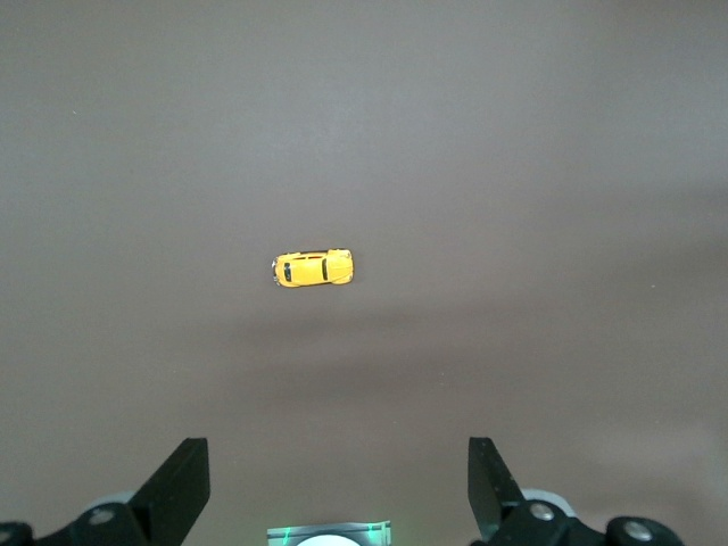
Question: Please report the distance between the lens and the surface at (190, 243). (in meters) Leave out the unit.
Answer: 0.609

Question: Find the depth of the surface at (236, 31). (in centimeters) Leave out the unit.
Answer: 56.4

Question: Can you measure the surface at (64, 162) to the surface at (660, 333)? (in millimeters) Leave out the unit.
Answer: 885

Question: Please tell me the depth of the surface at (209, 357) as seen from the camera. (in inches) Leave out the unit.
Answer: 25.1

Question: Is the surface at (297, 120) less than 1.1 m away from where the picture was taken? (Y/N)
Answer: Y

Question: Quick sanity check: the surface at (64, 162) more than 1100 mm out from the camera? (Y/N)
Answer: N

